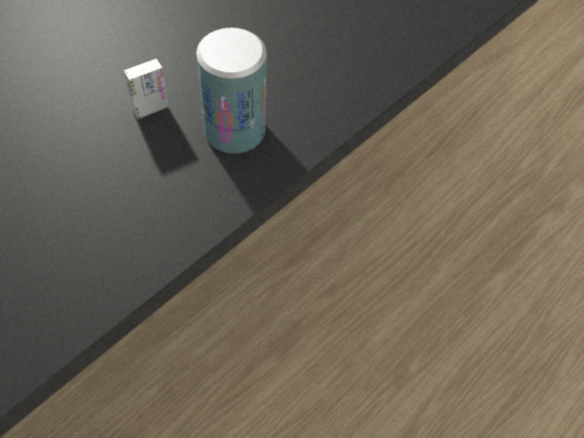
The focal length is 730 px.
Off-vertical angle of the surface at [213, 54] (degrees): 90
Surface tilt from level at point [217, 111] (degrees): 90
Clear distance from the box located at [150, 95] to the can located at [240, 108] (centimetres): 4.8
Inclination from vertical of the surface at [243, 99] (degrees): 0
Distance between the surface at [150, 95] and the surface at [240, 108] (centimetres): 12.2
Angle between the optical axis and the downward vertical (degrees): 32
